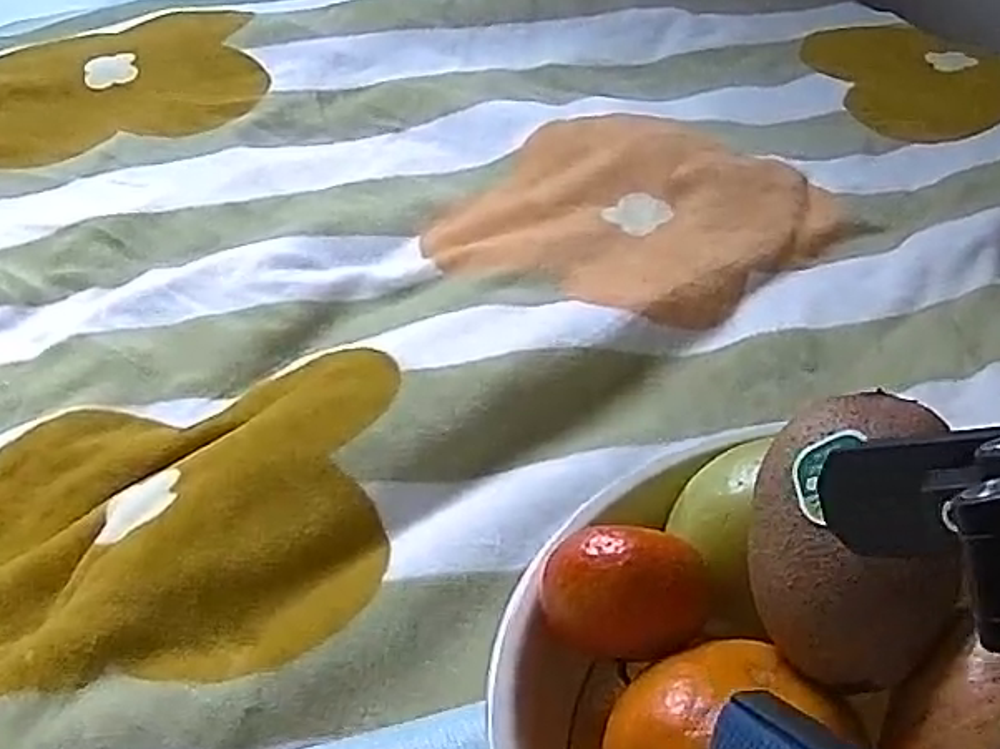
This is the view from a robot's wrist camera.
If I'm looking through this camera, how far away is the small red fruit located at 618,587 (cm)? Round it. 26
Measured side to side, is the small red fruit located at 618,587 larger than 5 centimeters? No.
